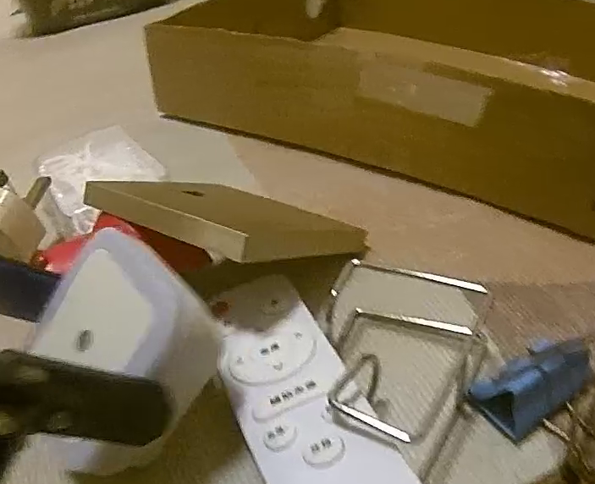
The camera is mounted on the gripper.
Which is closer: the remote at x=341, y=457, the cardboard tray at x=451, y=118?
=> remote
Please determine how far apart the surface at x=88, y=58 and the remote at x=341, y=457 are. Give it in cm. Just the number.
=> 49.8
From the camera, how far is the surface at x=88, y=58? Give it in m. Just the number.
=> 0.554
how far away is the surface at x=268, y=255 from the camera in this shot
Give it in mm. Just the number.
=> 214
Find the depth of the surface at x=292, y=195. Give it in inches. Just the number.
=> 12.3
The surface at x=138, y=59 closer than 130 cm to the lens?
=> yep
